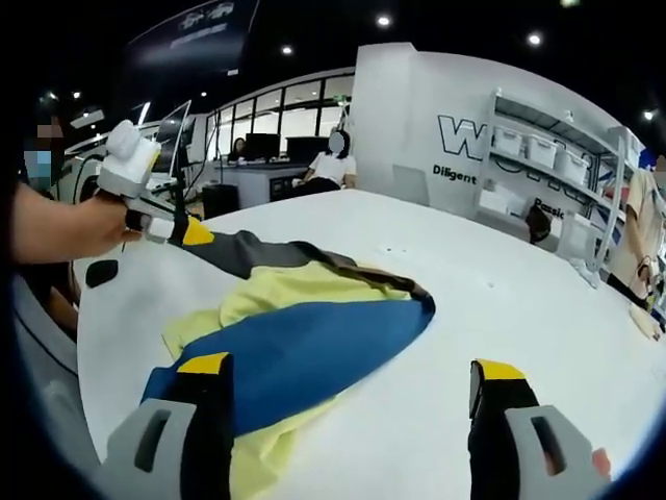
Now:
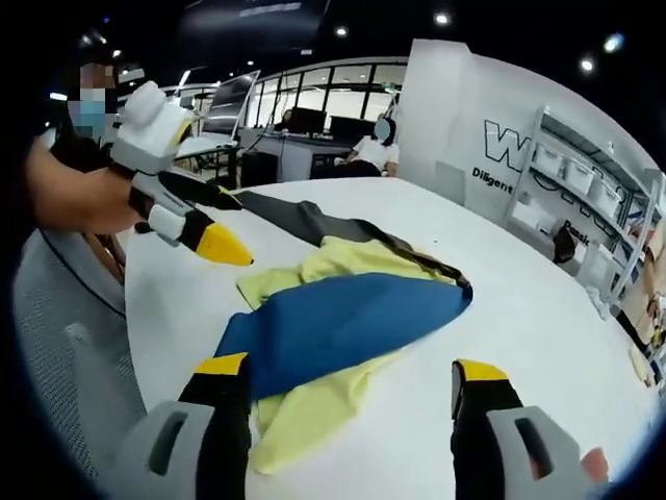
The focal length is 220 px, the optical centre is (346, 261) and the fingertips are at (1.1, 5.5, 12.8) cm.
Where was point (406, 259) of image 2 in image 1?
[350, 278]
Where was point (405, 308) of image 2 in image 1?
[346, 339]
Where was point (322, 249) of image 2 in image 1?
[246, 284]
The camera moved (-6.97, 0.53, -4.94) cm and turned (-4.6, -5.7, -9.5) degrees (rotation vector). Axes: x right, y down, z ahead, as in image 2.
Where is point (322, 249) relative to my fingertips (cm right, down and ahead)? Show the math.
In image 1: (246, 284)
Lens distortion: too large to triangulate
Depth by eye ≈ 32.0 cm
Right of the camera = (x − centre x) × depth / focal length = (322 − 346) × 32.0 / 220 = -3.5 cm
Down from the camera = (y − centre y) × depth / focal length = (249 − 261) × 32.0 / 220 = -1.7 cm
Offset = (right, down, depth) − fingertips = (-3.5, -1.7, 32.0) − (1.1, 5.5, 12.8) = (-4.6, -7.2, 19.2) cm
Is that point where the fingertips would close? no
